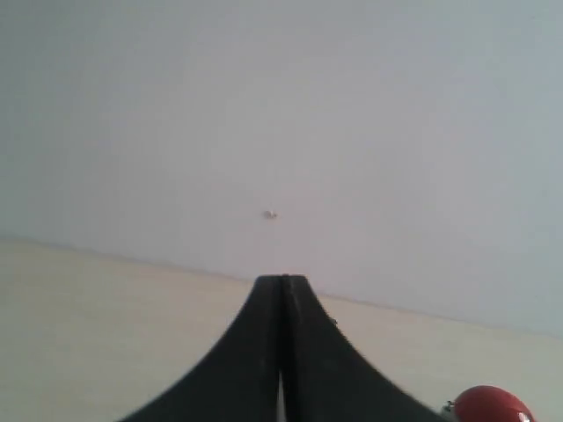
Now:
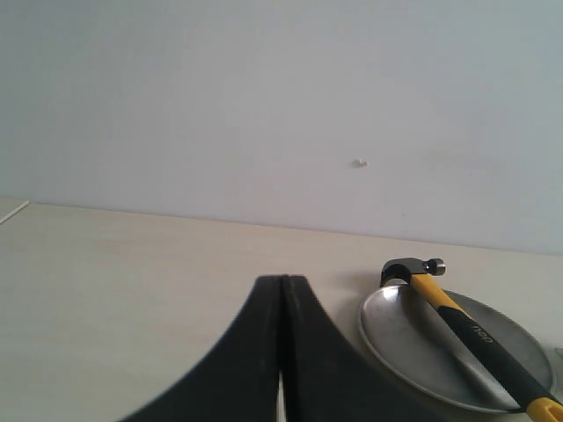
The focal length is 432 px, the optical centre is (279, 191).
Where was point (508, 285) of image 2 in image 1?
[393, 350]
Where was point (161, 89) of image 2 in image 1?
[75, 128]
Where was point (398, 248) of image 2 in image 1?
hidden
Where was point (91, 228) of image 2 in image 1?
out of view
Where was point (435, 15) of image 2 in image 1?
[348, 99]
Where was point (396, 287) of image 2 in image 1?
hidden
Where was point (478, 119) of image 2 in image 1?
[379, 193]
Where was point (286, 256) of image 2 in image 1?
[187, 310]
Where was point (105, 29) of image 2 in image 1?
[20, 61]
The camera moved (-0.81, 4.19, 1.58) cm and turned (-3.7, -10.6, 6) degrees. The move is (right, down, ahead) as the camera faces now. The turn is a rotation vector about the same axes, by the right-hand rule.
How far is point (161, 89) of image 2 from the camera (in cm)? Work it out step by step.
Match in image 1: (75, 128)
Lens distortion: small
With the camera's turn undone = (75, 128) rotated by (3.7, 10.6, -6) degrees = (158, 121)
Parallax in y = 121 - 89 = 32 px
Pixels from centre = 121 - 191 = -70 px
Depth = (focal length * move down - pixels from centre * move ahead) / parallax = (432 * 4.19 - (-70) * 1.58) / 32 = (1810.08 - (-110.6)) / 32 = 1920.68 / 32 = 60.0 cm
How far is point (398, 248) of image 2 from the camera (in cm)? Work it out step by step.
Match in image 1: hidden, so can't triangulate
Depth by eye ≈ 69.7 cm
